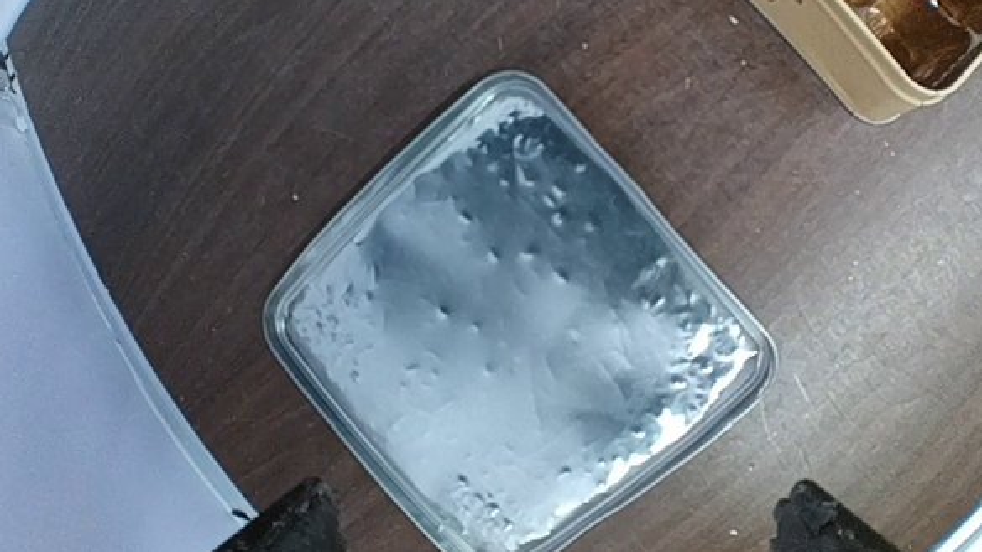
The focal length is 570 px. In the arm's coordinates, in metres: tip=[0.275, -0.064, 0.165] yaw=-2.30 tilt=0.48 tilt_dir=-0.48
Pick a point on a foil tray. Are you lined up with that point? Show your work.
Foil tray: pixel (512, 339)
Where the gripper would land: (601, 361)
Offset right in the image: about -0.040 m
Offset up in the image: about 0.009 m
Image right, in the arm's axes = (cos(yaw), sin(yaw)) = (cos(-2.30), sin(-2.30)) = (-0.666, -0.746)
Image up, in the arm's axes = (-sin(yaw), cos(yaw)) = (0.746, -0.666)
Move = offset right * image right + offset up * image up = -0.040 * (-0.666, -0.746) + 0.009 * (0.746, -0.666) = (0.033, 0.024) m
Target = tip + move = (0.275, -0.064) + (0.033, 0.024) = (0.308, -0.040) m
Distance to move = sqrt(0.033^2 + 0.024^2) = 0.041 m
Lined up (within 0.02 m)? 0.041 >= 0.02, so no
